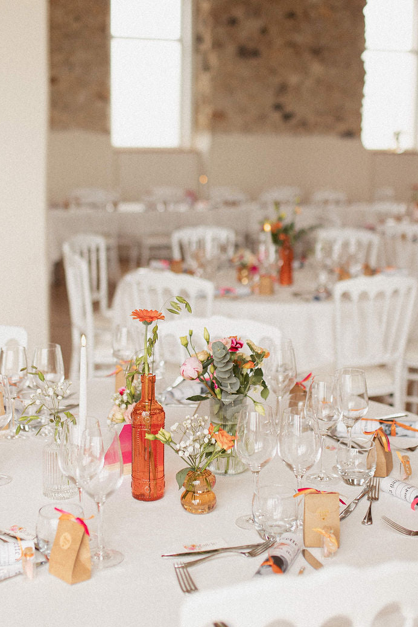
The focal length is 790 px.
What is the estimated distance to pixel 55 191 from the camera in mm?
10228

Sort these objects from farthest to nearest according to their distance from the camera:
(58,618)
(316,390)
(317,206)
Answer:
(317,206)
(316,390)
(58,618)

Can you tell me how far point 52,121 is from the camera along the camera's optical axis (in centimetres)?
1007

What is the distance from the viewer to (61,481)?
5.56 ft

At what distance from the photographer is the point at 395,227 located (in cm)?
647

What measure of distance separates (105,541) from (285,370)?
83cm

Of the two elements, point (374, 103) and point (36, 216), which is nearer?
point (36, 216)

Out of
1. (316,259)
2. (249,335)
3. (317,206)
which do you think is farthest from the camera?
(317,206)

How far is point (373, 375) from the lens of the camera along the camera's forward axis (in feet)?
12.1

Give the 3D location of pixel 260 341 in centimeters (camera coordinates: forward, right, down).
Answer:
(241, 16, 8)

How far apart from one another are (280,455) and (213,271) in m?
2.90

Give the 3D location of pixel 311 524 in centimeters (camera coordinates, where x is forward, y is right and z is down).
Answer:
(151, 19, 39)

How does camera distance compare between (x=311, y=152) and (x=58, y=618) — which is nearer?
(x=58, y=618)

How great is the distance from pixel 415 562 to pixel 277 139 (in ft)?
34.4

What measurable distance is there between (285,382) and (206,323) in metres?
0.61

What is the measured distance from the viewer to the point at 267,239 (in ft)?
14.5

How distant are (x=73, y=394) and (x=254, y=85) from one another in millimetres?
9191

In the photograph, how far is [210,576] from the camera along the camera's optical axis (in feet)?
4.60

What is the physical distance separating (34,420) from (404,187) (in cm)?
1102

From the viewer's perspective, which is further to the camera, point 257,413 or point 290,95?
point 290,95

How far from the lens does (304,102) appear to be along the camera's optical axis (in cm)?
1121

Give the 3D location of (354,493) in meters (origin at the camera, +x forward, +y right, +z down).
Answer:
(1.76, 0.32, 0.39)

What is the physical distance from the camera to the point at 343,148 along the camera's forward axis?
1151 cm
